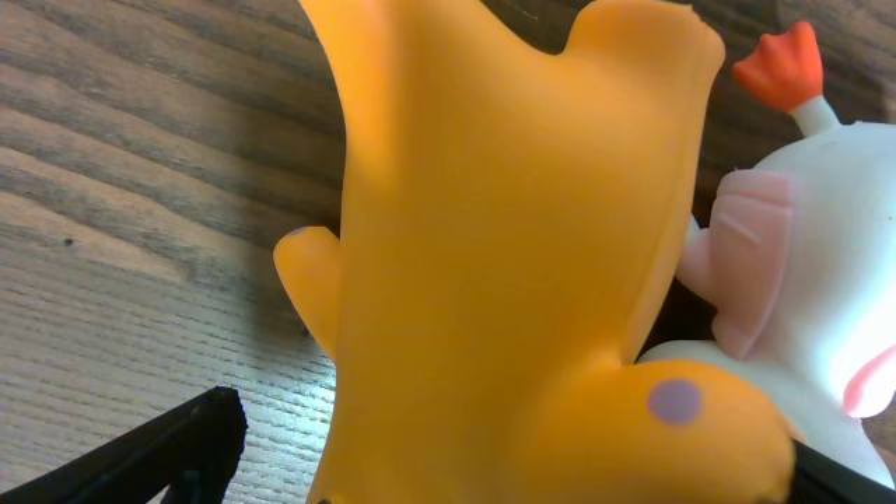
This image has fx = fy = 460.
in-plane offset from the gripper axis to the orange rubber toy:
0.2 inches right, 1.3 inches up
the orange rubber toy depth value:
2.8 inches
